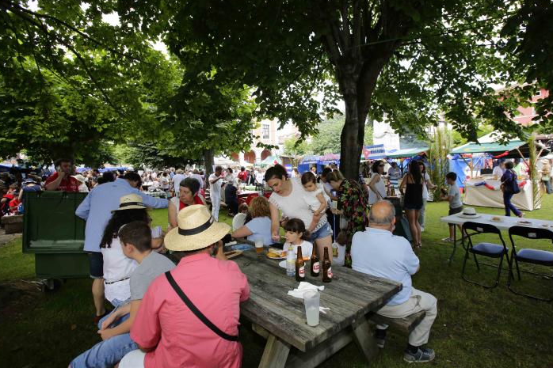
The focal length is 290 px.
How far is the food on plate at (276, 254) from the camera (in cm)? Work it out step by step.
Edge pixels: (266, 252), (286, 256)
True size ≈ 23.6 cm
Apparent size = √((286 - 266)² + (256 - 252)²) = 20 px
Depth = focal length · true size / apparent size = 290 · 23.6 / 20 = 342.2 cm
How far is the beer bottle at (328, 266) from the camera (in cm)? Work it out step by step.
Edge pixels: (327, 246), (327, 282)
True size ≈ 32.9 cm
Apparent size = 282 - 246 = 36 px
Depth = focal length · true size / apparent size = 290 · 32.9 / 36 = 265.0 cm
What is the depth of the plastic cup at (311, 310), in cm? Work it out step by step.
Edge pixels: (311, 289), (311, 326)
True size ≈ 25.4 cm
Apparent size = 326 - 289 = 37 px
Depth = focal length · true size / apparent size = 290 · 25.4 / 37 = 199.1 cm
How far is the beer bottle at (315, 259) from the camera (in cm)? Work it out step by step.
Edge pixels: (315, 245), (315, 276)
True size ≈ 30.5 cm
Apparent size = 276 - 245 = 31 px
Depth = focal length · true size / apparent size = 290 · 30.5 / 31 = 285.3 cm
